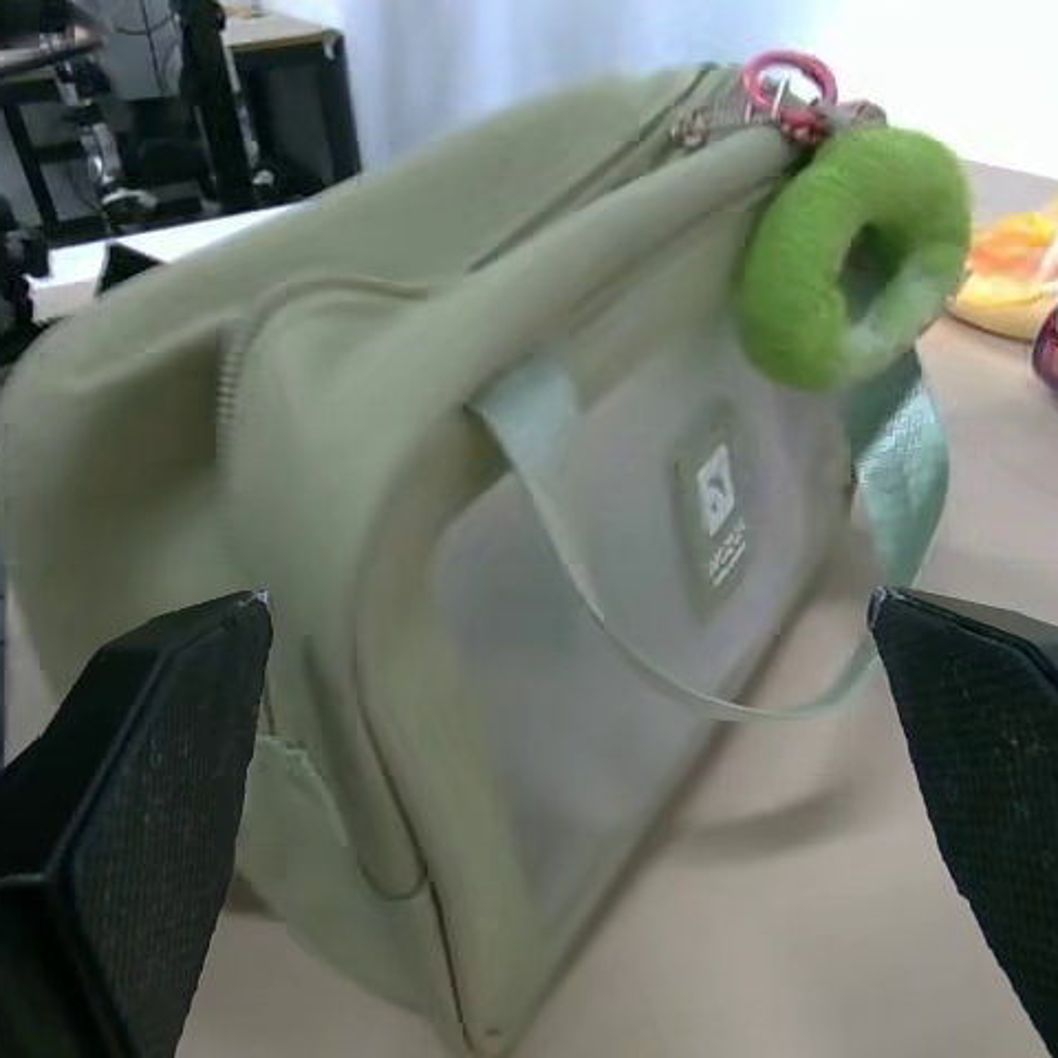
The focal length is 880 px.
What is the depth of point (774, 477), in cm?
23.7
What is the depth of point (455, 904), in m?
0.14
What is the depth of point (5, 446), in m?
0.12
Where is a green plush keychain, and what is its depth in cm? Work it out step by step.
Pixel: (882, 192)
Edges: (759, 367), (949, 149)
Size in the image = √((949 - 759)² + (367 - 149)²) = 289 px
Real size ≈ 6.3 cm
Distance from the camera = focal length · real size / size in the image = 880 · 6.3 / 289 = 19.2 cm
